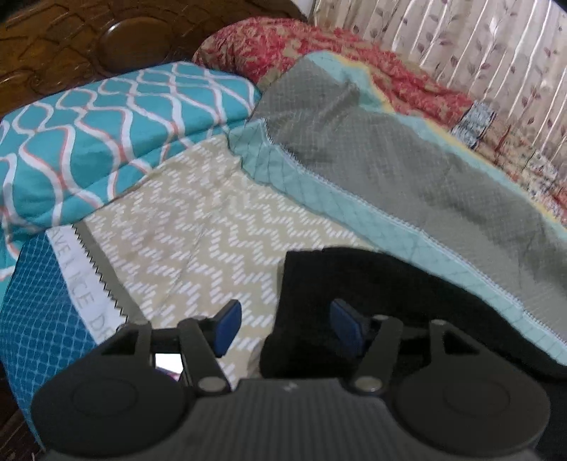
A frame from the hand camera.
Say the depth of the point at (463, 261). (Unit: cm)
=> roughly 34.7 centimetres
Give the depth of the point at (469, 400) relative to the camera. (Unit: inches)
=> roughly 1.8 inches
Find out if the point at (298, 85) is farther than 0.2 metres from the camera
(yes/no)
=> yes
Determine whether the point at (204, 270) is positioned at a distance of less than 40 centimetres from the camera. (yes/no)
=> yes
